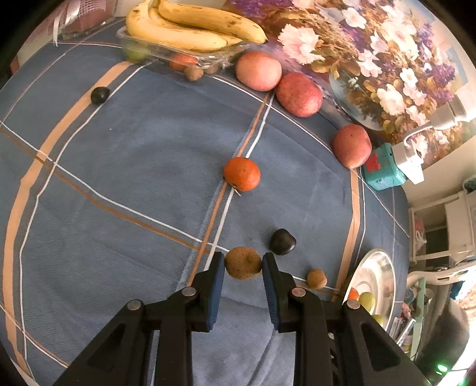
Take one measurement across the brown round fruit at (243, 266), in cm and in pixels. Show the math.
Physical span ≈ 2.4 cm
Edges: (243, 246), (243, 279)
Apparent span = 279 − 246 = 33 px
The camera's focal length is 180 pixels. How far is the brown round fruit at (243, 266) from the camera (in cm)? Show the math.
Distance = focal length × physical span ÷ apparent span = 180 × 2.4 ÷ 33 = 13.1 cm
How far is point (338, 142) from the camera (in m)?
0.272
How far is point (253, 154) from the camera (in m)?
0.215
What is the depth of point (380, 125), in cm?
27.5
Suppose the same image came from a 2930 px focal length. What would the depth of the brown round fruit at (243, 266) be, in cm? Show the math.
Distance = focal length × physical span ÷ apparent span = 2930 × 2.4 ÷ 33 = 213.1 cm
